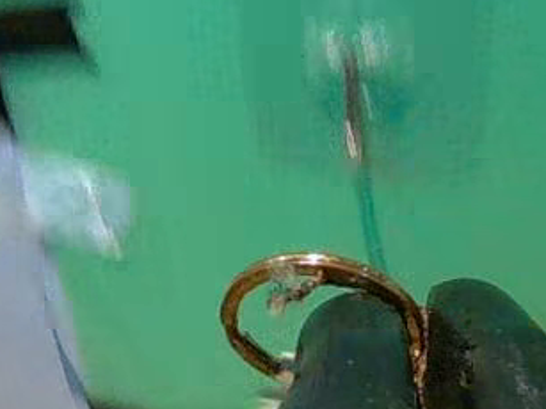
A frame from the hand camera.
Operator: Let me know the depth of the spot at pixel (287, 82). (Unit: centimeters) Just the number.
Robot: 16.8
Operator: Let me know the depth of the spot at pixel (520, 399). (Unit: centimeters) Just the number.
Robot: 6.3
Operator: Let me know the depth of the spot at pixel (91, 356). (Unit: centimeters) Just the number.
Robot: 23.5
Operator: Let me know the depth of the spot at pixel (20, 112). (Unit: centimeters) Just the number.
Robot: 20.2
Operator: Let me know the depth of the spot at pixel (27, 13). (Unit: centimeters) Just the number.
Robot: 18.6
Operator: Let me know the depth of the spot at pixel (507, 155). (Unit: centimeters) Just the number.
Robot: 15.6
